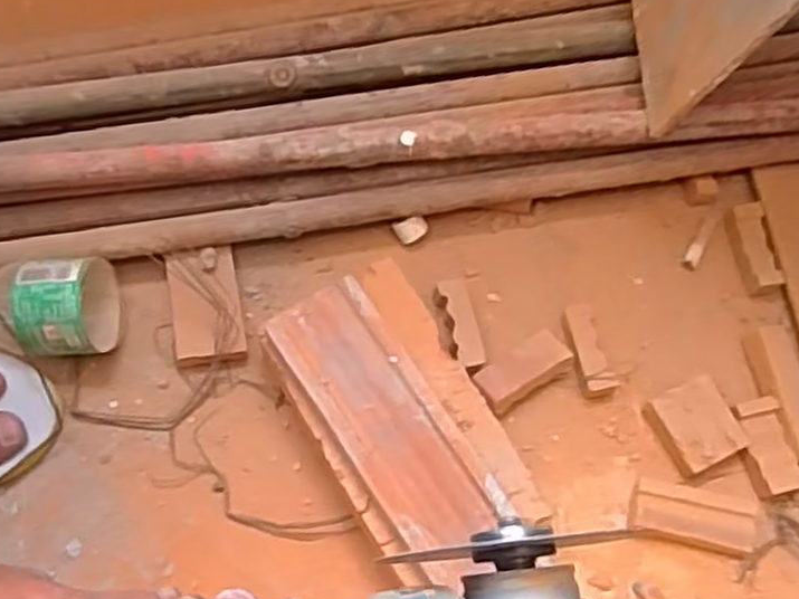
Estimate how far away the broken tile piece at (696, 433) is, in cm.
54.6
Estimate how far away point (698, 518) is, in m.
0.522
